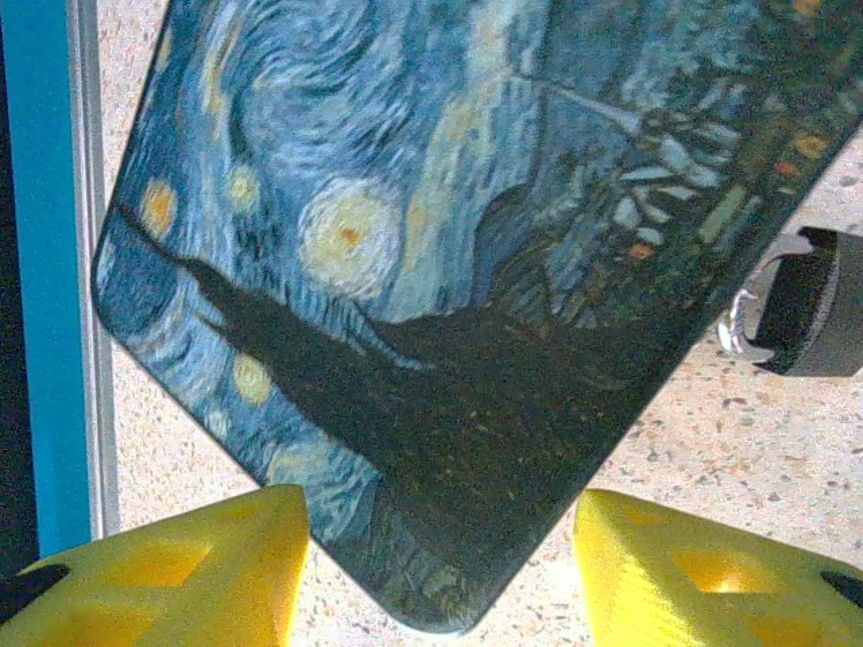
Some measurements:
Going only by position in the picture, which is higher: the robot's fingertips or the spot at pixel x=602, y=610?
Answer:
In the picture, the robot's fingertips appear higher than the spot at pixel x=602, y=610.
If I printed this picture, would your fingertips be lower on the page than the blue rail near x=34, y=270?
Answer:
Yes.
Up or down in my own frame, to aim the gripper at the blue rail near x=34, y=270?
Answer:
In the gripper's own frame, pointing straight at the blue rail near x=34, y=270 requires the gripper to move down.
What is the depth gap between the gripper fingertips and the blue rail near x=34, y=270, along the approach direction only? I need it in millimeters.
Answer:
In the pointing direction, the distance still to close between the jaws and the blue rail near x=34, y=270 is 221 millimeters.
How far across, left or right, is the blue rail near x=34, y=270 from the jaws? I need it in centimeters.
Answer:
Seen from the wrist camera, the blue rail near x=34, y=270 is offset from the fingertips by 24 centimeters left.
